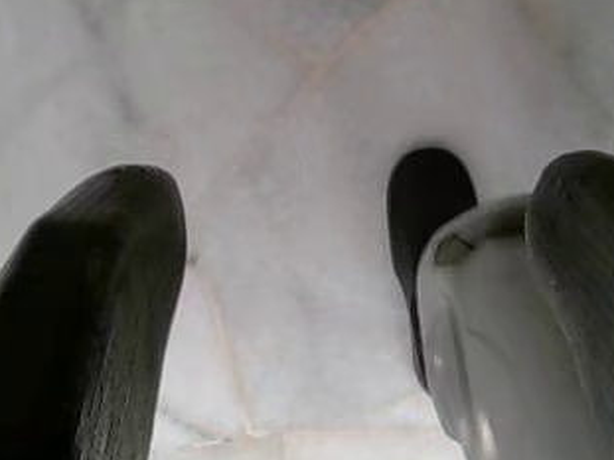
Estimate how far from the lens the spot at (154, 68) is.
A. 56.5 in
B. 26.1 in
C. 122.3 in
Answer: B
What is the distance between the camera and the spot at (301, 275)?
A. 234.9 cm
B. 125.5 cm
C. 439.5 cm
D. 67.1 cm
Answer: D
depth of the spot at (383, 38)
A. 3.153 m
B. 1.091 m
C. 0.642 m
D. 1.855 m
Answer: C
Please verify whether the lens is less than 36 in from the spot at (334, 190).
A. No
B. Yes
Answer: B
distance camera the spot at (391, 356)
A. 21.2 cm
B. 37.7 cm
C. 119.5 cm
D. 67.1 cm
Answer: D
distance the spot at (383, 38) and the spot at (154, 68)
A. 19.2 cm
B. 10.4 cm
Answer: A
